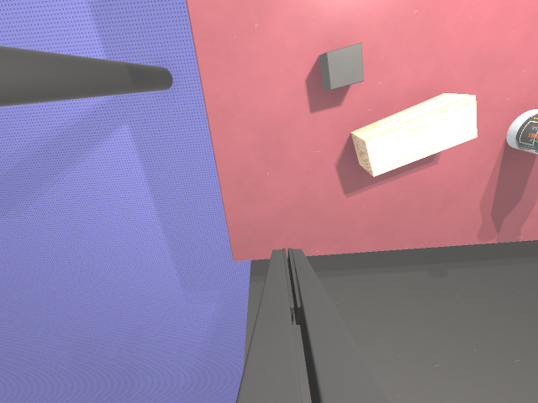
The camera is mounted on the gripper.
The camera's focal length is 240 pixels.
1. Along the approach axis, how far is the block at (342,66) ahead of the jaws (centimetres)?
24.1
2. Which way must you shift to be aligned with the block at (416,133): left or right?
right
3. How far apart are the fingertips and the spot at (370,102) (centimetres)?
31.7
4. Check the distance from my fingertips to the spot at (281,243). Give it in centimetres.
34.6
5. Determine whether the gripper is lined up with the spot at (230,75) to a tolerance of 4cm. Return a boolean.
False
6. Quick check: fingertips to the block at (416,133), along the approach axis, how far (centimetres)?
22.1
7. Sideways distance, fingertips to the block at (342,66) (centimetres)? Count right as positive.
8.8
